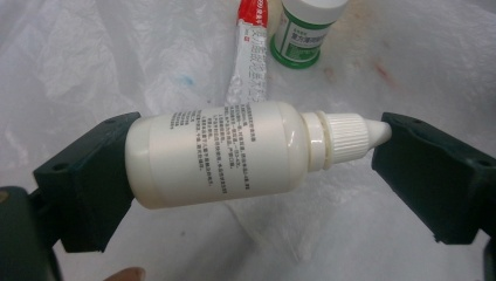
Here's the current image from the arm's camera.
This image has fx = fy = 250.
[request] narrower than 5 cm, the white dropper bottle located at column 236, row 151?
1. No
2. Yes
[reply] 2
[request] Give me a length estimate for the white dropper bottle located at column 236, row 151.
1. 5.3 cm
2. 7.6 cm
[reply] 2
